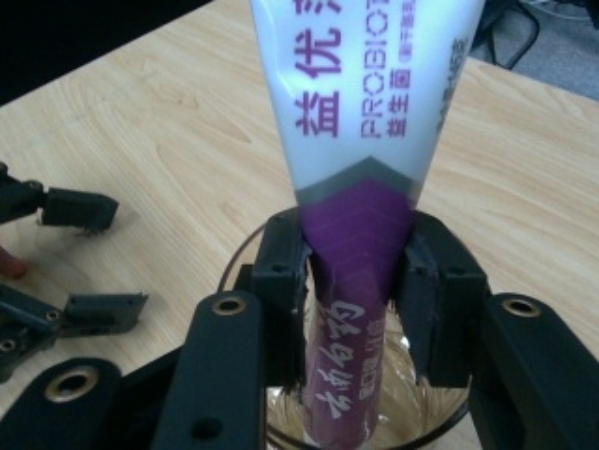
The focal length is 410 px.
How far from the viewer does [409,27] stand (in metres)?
0.062

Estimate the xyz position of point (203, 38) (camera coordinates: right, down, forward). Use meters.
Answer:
(-0.103, -0.199, 0.435)

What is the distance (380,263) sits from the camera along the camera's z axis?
0.278 feet

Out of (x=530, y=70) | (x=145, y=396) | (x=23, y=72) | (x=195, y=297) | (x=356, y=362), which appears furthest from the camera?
(x=530, y=70)

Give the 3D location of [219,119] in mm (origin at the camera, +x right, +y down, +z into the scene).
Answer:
(-67, -89, 343)

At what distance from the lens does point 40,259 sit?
10.79 inches

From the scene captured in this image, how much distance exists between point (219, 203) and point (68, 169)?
0.454ft

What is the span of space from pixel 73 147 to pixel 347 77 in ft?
1.126

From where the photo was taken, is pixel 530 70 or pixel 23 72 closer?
pixel 23 72

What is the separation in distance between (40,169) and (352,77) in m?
0.344

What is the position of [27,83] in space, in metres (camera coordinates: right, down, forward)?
(-0.478, -0.248, 0.721)

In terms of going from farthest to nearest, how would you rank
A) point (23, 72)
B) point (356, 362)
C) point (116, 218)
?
point (23, 72), point (116, 218), point (356, 362)

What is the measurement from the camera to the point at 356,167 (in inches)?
2.95

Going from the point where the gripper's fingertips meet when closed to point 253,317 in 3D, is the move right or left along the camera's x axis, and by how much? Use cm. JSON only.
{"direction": "left", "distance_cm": 1.9}

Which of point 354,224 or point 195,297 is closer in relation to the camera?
point 354,224

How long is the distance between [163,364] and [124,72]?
41.5 centimetres

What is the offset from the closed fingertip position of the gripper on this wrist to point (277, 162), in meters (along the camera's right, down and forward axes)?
(-0.028, -0.053, 0.190)

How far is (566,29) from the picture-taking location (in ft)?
4.597

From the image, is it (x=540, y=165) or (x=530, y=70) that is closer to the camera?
(x=540, y=165)

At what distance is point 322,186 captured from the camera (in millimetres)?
79

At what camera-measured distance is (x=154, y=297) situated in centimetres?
24.7

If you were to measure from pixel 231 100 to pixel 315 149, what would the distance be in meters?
0.306

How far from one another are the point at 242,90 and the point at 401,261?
0.312 metres

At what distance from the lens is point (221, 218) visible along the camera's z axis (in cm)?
27.8

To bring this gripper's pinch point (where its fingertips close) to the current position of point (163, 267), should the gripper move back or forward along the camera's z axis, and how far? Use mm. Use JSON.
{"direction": "forward", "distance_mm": 148}

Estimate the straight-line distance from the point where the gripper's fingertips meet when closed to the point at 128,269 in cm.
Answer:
19.4

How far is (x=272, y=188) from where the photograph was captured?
28.8 centimetres
